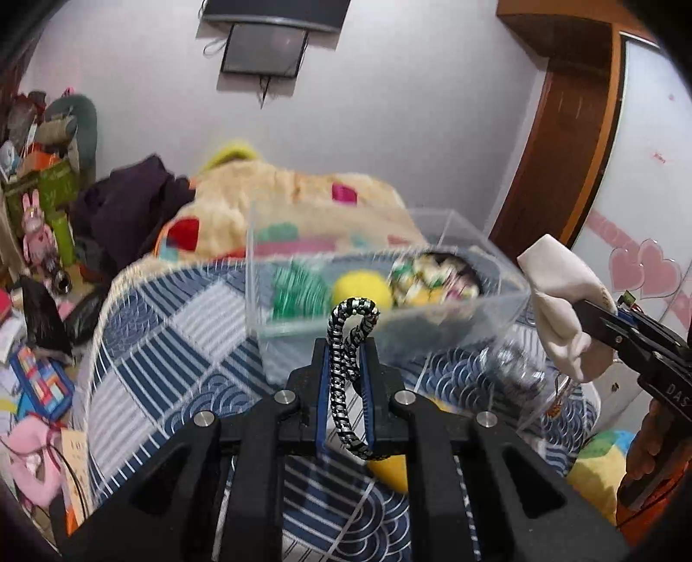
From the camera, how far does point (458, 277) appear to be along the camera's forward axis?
0.264 metres

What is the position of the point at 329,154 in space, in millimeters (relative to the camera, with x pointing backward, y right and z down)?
(-1441, -98, -739)

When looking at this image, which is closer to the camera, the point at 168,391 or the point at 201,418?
the point at 201,418

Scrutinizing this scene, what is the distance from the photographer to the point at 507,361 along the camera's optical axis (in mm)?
235

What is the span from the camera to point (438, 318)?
187 mm

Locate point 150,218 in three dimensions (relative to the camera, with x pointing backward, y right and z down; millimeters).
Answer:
(-472, -443, -138)

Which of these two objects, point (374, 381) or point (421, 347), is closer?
point (374, 381)

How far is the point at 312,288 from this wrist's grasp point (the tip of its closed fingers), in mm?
103

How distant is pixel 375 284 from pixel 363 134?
1.488 metres

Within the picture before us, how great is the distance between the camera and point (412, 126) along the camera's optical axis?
1.462 meters

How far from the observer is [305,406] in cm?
7.9

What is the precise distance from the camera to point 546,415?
0.188m

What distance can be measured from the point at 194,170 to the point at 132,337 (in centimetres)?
139.0

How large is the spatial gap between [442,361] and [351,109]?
149.9cm

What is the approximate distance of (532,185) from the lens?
1702 millimetres

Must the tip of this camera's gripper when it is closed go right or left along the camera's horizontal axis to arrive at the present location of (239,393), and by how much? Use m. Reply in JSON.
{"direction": "left", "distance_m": 0.080}

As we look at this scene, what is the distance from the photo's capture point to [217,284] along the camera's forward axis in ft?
0.856

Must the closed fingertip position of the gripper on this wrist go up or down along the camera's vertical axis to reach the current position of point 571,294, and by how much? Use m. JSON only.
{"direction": "up", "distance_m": 0.026}

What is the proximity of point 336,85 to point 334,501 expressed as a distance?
1604 mm

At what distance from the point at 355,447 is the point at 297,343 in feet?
0.261

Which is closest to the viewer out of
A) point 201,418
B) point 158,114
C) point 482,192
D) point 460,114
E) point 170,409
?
point 201,418

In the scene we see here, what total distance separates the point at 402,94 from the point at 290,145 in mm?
754

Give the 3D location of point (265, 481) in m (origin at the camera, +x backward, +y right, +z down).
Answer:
(-0.046, -0.019, 0.047)

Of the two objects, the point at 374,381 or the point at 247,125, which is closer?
the point at 374,381

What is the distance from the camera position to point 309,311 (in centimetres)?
21.2

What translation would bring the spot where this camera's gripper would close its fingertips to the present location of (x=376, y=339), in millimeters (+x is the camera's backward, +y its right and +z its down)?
(-52, 21, 7)

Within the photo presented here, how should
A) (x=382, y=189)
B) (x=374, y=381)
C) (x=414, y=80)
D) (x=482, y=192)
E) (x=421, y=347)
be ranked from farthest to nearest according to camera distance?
(x=482, y=192) > (x=414, y=80) > (x=382, y=189) > (x=421, y=347) > (x=374, y=381)
